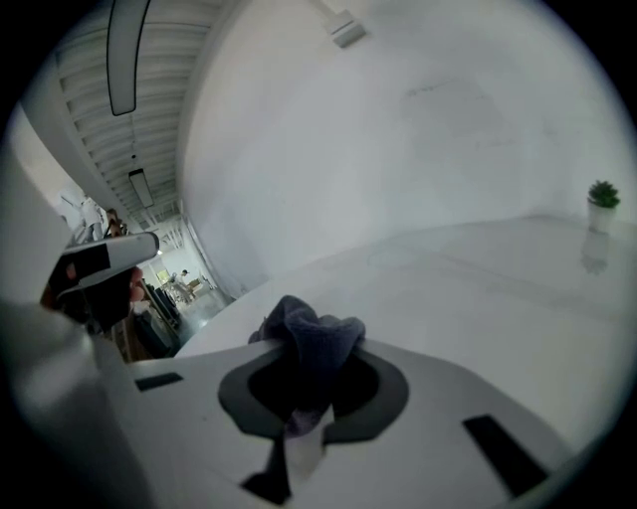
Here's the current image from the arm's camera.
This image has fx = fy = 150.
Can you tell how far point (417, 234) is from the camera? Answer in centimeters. 31.9 centimeters
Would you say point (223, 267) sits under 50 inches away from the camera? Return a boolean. false
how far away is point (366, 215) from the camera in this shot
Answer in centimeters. 40.1 centimeters
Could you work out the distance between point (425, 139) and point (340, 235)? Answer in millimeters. 347 millimeters
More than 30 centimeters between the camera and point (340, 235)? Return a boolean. true
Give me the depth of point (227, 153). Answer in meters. 0.666 meters
